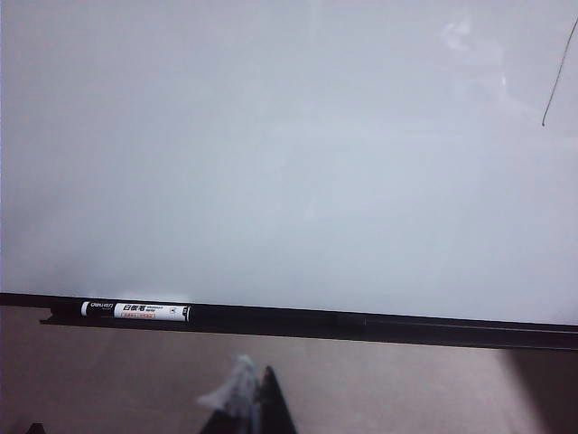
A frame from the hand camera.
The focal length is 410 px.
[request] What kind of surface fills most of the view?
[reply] A whiteboard
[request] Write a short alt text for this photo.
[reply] A marker rests on the dark ledge beneath a mostly blank whiteboard.
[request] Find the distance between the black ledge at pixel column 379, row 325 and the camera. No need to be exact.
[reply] 18 inches.
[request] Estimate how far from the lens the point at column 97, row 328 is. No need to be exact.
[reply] 18 inches.
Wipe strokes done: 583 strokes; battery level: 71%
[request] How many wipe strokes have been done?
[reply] 583 strokes
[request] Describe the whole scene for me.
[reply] A mostly blank whiteboard fills the upper part of the view, with a thin dark line drawn near its right edge. A black and white marker lies on the dark ledge along the bottom of the board. Below that is a plain wall, with a blurry dark and pale shape in front of it at the bottom of the view.
